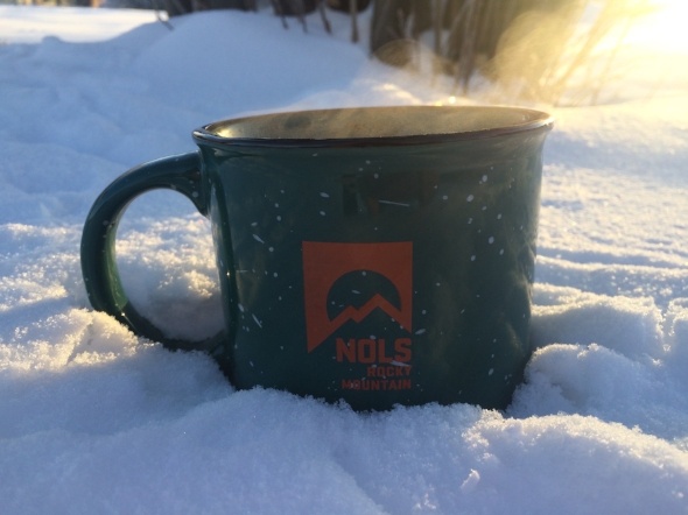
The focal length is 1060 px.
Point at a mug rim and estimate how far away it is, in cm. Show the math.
Location: (371, 140)
Edges: (192, 136), (553, 122)
Apparent size = sqrt((553 - 192)^2 + (136 - 122)^2) = 361 px
Actual size: about 9.4 cm
Distance = focal length * actual size / apparent size = 1060 * 9.4 / 361 = 27.6 cm
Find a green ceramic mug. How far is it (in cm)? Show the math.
Location: (355, 249)
Edges: (85, 239), (533, 256)
Apparent size = sqrt((533 - 85)^2 + (256 - 239)^2) = 448 px
Actual size: about 11.8 cm
Distance = focal length * actual size / apparent size = 1060 * 11.8 / 448 = 27.9 cm
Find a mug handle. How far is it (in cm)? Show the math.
Location: (106, 235)
Edges: (120, 322), (153, 161)
Apparent size = sqrt((153 - 120)^2 + (322 - 161)^2) = 164 px
Actual size: about 4.9 cm
Distance = focal length * actual size / apparent size = 1060 * 4.9 / 164 = 31.7 cm
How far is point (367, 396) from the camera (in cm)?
28.3
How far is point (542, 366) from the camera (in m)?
0.314
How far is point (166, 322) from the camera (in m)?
0.352
